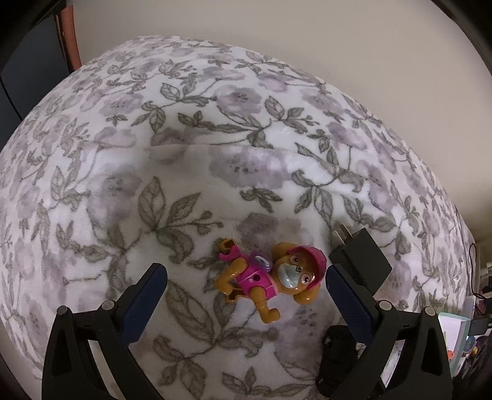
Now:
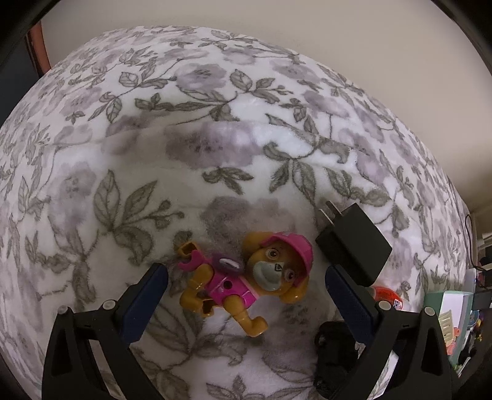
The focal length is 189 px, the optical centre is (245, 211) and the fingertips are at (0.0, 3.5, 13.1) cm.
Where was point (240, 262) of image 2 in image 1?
[270, 262]
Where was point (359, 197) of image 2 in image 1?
[369, 223]
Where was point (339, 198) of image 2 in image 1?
[351, 222]
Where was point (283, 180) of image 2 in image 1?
[306, 204]
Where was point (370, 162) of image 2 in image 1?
[381, 192]
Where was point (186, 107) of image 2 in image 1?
[226, 129]
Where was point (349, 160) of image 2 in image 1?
[363, 189]
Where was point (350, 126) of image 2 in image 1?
[366, 158]
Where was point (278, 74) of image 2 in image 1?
[307, 104]
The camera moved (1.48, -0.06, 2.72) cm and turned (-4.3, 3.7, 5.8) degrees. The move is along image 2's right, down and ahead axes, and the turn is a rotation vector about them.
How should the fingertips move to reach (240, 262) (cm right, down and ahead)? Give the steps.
In image 1: (270, 262)
Lens distortion: small
Corrected for the turn = (270, 262) rotated by (4.3, -3.7, -5.8) degrees = (262, 245)
Disparity in x = 262 - 240 = 22 px
Pixels from centre = 262 - 245 = 17 px
Depth = (focal length * move right - pixels from centre * move ahead) / disparity = (189 * 1.48 - 17 * 2.72) / 22 = (279.72 - 46.24) / 22 = 233.48 / 22 = 10.6 cm
Right of the camera = (x - centre x) * depth / focal length = (240 - 245) * 10.6 / 189 = -0.3 cm
Down from the camera = (y - centre y) * depth / focal length = (262 - 211) * 10.6 / 189 = 2.9 cm
Offset = (right, down, depth) - fingertips = (-0.3, 2.9, 10.6) - (0.0, 3.5, 13.1) = (-0.3, -0.6, -2.5) cm
Would the fingertips close on that exact spot? maybe
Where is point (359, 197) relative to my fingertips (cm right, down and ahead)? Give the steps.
In image 1: (369, 223)
Lens distortion: too large to triangulate
Depth ≈ 15.5 cm
Right of the camera ≈ 10.8 cm
Down from the camera ≈ -1.3 cm
Offset = (right, down, depth) - fingertips = (10.8, -1.3, 15.5) - (0.0, 3.5, 13.1) = (10.8, -4.8, 2.4) cm
Would the fingertips close on that exact spot? no
